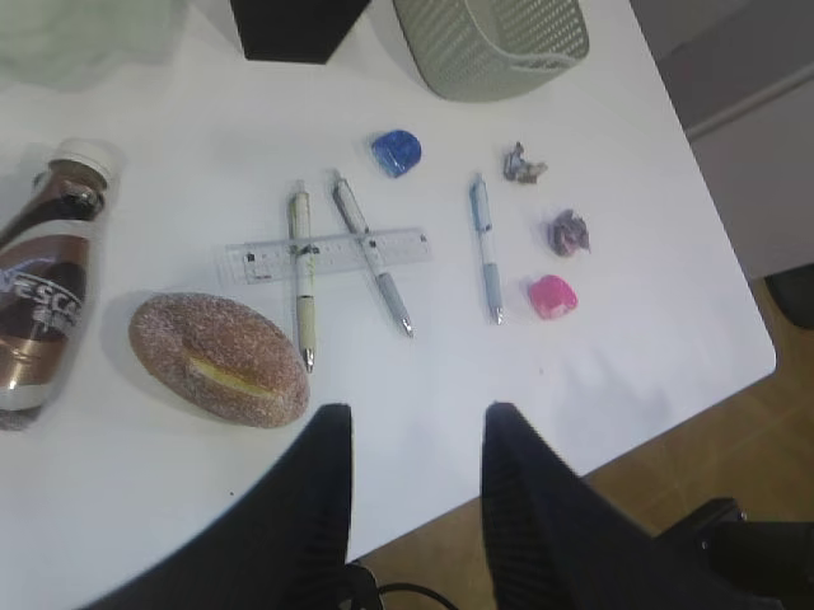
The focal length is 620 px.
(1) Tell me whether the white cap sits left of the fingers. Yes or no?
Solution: Yes.
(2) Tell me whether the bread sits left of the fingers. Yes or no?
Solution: Yes.
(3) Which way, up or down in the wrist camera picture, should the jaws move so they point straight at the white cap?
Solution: Up.
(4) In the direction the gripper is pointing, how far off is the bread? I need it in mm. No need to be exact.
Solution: 213 millimeters.
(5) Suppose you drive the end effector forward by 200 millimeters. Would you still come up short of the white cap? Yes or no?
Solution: Yes.
